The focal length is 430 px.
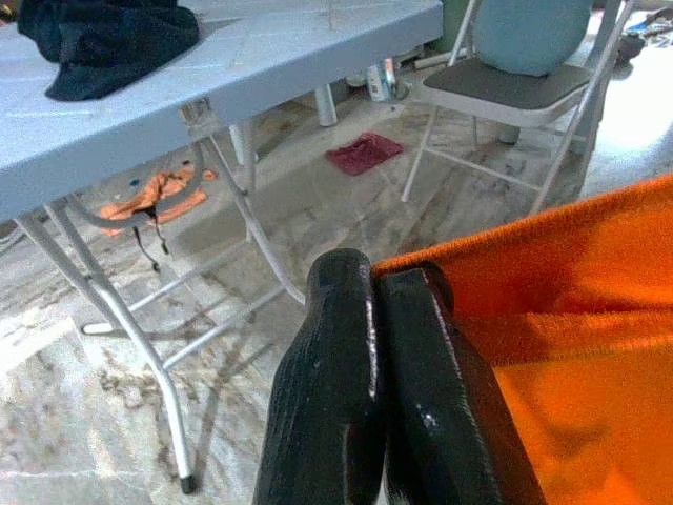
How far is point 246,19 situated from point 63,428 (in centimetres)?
94.6

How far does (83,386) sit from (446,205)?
3.721 ft

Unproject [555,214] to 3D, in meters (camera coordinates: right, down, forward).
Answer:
(0.043, -0.007, 0.085)

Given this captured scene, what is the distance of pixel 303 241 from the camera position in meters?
1.316

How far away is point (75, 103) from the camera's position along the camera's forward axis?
1.388 ft

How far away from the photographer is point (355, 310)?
0.242ft

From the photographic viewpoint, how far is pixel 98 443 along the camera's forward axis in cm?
91.9

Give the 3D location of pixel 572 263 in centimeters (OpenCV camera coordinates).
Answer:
(5.2, 0.3, 9.4)

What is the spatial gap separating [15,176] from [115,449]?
77.4 centimetres

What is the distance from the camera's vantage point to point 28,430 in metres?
0.960

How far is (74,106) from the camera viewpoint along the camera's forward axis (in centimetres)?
41.8

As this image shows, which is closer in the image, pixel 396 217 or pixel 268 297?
pixel 268 297

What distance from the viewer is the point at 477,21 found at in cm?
119.8

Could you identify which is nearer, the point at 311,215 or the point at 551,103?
the point at 551,103

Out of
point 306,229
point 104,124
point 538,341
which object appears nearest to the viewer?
point 538,341

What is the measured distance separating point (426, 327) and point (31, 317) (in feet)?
4.800

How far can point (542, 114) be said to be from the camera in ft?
3.189

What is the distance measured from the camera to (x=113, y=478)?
863 millimetres

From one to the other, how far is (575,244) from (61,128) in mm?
430

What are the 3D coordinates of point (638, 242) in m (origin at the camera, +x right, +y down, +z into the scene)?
(0.064, -0.002, 0.089)

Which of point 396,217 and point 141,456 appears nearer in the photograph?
point 141,456

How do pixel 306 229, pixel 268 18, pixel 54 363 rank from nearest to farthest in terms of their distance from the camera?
pixel 268 18, pixel 54 363, pixel 306 229

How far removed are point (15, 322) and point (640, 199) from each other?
1.506 metres
